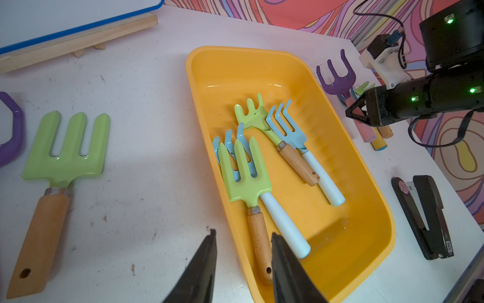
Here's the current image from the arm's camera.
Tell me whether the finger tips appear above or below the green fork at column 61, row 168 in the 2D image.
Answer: below
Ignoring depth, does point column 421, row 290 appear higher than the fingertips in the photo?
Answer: no
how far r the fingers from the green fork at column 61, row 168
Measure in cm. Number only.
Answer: 23.5
